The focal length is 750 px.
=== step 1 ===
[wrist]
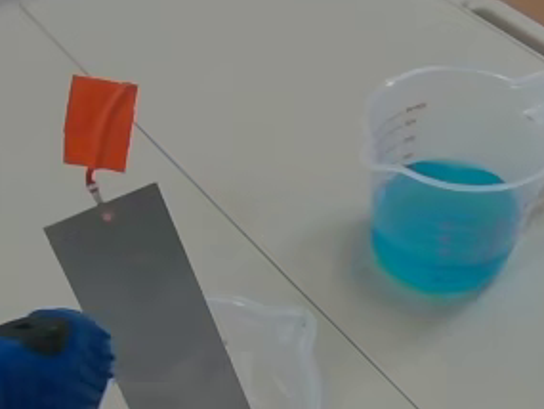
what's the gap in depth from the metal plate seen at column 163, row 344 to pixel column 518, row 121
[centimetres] 10 cm
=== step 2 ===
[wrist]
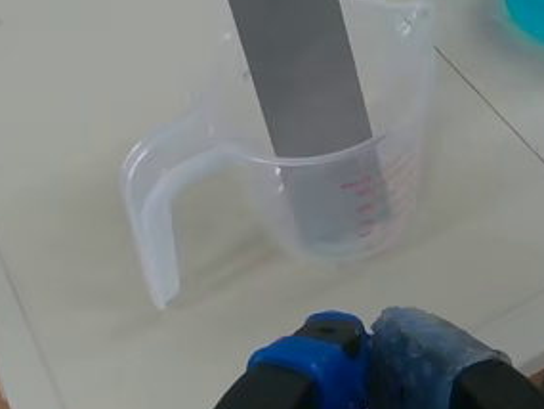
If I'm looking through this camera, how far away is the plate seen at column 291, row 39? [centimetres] 32 cm
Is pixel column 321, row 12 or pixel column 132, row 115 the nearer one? pixel column 321, row 12
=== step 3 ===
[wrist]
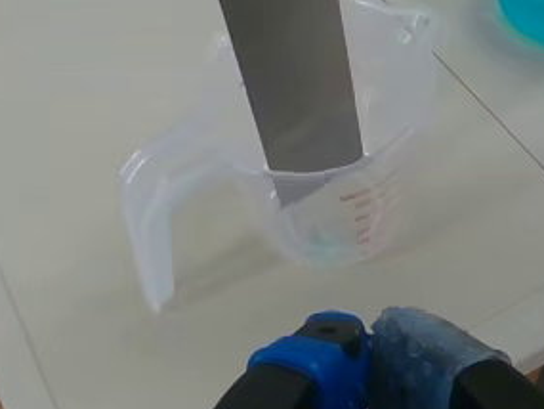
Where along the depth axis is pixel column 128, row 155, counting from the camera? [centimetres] 40 cm
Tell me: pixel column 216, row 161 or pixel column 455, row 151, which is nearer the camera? pixel column 216, row 161
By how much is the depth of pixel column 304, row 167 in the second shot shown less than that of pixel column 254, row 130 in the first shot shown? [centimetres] 21 cm
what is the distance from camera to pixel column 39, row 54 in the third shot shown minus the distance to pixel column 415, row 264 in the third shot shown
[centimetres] 11 cm
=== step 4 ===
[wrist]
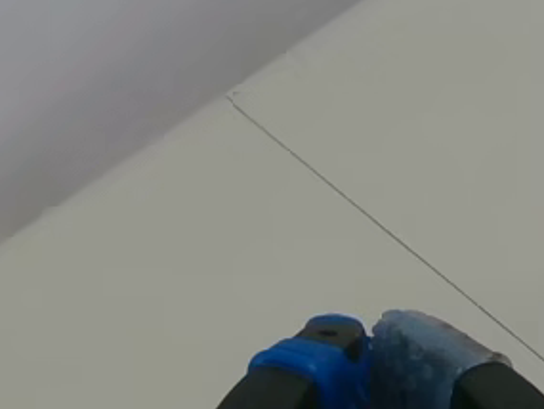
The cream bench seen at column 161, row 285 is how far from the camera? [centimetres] 43 cm
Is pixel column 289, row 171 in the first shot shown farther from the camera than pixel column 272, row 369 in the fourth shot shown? yep
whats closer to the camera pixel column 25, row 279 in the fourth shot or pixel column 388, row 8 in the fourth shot pixel column 25, row 279 in the fourth shot
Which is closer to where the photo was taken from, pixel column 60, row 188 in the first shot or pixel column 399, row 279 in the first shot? pixel column 399, row 279 in the first shot
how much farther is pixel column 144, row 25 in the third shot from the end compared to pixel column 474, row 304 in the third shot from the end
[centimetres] 13 cm
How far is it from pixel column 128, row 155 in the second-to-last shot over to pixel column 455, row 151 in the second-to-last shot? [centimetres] 17 cm
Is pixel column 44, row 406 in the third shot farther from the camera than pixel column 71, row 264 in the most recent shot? nope
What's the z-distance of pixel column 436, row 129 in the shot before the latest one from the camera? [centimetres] 38 cm
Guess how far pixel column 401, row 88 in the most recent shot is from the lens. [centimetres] 48 cm
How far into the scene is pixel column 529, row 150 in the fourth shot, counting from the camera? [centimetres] 41 cm
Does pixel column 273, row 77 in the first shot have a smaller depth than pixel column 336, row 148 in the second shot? nope
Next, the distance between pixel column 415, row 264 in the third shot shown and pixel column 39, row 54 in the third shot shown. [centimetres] 25 cm
